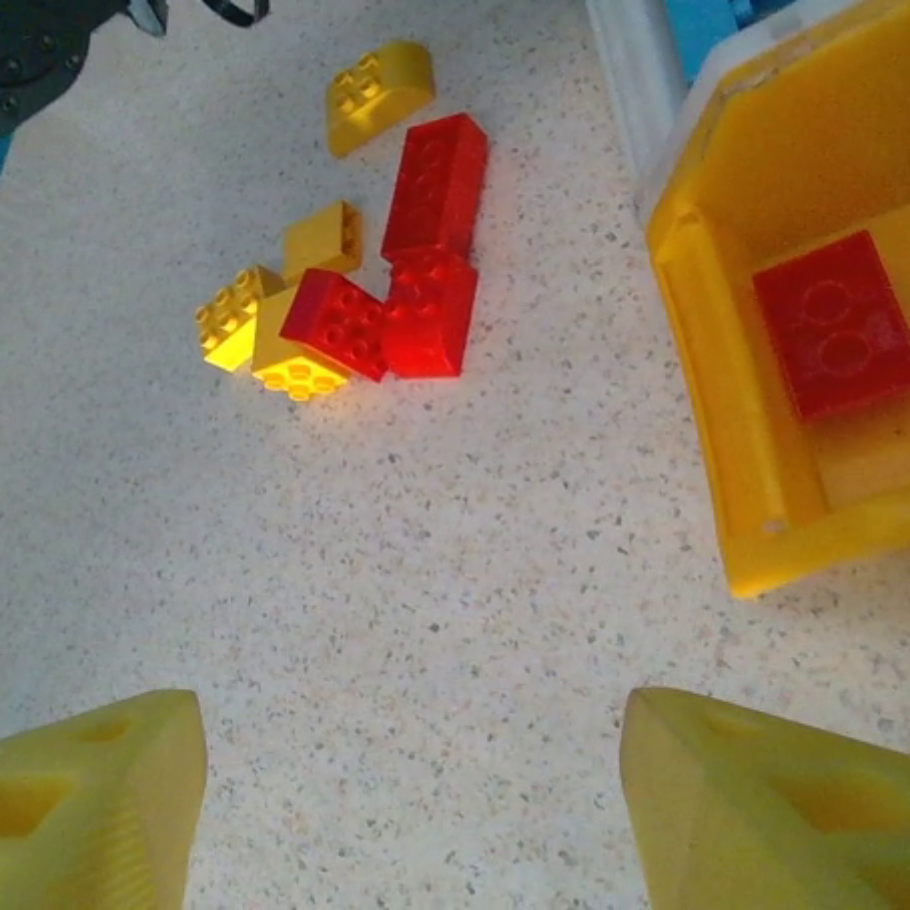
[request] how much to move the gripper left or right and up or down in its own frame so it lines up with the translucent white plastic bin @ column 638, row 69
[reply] right by 7.7 centimetres, up by 6.7 centimetres
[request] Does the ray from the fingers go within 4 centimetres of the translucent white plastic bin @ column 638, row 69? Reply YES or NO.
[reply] NO
